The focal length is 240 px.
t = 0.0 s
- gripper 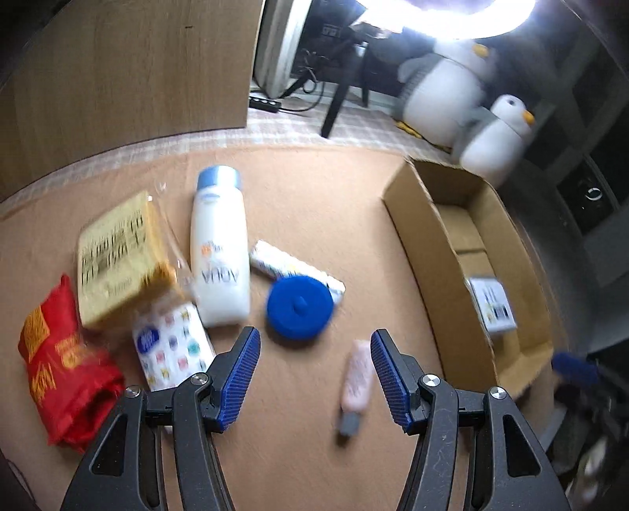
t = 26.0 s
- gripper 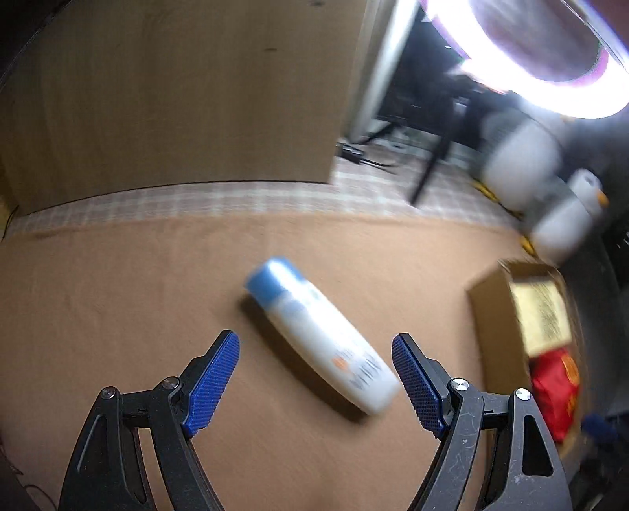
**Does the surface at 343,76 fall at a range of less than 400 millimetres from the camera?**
Yes.

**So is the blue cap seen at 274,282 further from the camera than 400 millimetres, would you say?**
No.

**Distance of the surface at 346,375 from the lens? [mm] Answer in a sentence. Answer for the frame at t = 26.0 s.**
The surface at 346,375 sits about 160 millimetres away.

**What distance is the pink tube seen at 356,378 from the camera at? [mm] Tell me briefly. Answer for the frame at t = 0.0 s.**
Approximately 162 millimetres.

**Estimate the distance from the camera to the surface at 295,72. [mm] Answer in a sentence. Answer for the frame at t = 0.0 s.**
I'd estimate 312 millimetres.

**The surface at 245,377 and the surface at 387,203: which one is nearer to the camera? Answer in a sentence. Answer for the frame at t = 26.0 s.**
That's the surface at 245,377.

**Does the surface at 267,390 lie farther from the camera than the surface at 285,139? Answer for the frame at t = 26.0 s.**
No.

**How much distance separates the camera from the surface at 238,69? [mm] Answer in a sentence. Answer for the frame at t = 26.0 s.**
The depth is 158 millimetres.

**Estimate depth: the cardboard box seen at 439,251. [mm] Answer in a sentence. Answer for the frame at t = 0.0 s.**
The depth is 194 millimetres.

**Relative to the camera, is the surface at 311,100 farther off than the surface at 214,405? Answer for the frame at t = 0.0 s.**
Yes.

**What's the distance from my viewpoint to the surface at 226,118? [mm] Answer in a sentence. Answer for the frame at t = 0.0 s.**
It's 262 millimetres away.

